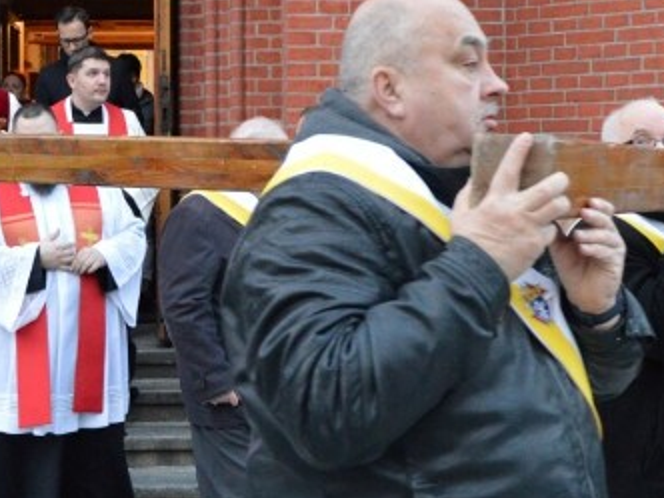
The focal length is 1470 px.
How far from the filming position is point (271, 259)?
7.51ft

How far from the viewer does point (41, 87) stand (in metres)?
9.92

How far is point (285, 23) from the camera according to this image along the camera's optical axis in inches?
348

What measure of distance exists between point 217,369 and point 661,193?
135 inches

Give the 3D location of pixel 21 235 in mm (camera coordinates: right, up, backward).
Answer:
(-1448, 63, -6875)

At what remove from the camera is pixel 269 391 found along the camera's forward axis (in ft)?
7.29

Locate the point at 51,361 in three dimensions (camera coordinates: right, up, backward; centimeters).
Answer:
(-130, -52, -678)

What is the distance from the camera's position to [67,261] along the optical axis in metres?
6.82

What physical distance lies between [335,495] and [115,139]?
4.12ft

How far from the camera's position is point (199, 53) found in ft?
32.3

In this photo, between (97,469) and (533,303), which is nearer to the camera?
(533,303)

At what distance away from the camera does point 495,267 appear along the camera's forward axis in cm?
222

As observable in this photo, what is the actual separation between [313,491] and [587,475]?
0.47m

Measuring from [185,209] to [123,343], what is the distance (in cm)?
126

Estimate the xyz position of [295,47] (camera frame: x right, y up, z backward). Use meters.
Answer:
(-0.22, 1.19, -8.80)

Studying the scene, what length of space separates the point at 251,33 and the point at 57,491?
11.8 feet

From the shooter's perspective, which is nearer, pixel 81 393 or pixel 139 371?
pixel 81 393

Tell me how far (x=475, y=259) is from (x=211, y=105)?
740 cm

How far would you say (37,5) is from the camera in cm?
1622

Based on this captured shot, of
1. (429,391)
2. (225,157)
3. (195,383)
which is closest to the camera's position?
(429,391)

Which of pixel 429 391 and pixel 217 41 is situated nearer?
pixel 429 391

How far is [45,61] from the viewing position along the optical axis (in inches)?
671

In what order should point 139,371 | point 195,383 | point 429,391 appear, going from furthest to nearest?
point 139,371, point 195,383, point 429,391
